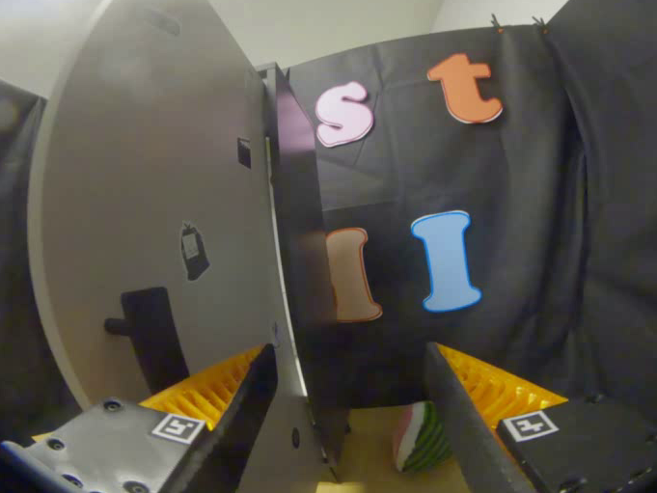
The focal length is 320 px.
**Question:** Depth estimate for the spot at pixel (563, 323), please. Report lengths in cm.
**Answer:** 61.3cm

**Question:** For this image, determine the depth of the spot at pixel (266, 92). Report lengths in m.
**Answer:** 0.492m

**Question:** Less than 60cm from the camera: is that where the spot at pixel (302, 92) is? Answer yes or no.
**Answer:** No

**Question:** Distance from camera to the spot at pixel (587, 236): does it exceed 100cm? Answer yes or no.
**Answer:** No

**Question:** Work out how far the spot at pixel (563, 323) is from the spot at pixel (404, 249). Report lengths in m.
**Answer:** 0.483m

